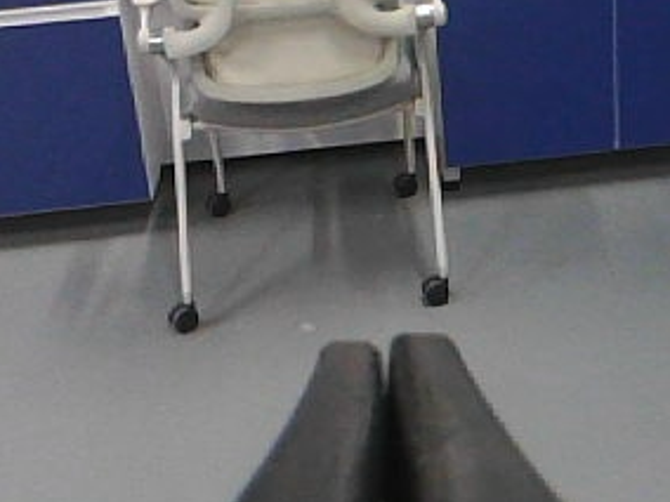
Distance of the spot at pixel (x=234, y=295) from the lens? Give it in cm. 230cm
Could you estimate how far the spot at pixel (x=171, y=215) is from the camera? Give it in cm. 267cm
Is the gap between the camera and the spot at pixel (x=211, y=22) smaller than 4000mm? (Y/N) Y
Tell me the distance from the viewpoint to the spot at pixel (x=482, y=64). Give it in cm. 247cm
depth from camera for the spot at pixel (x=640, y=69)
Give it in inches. 98in
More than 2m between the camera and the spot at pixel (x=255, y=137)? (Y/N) Y
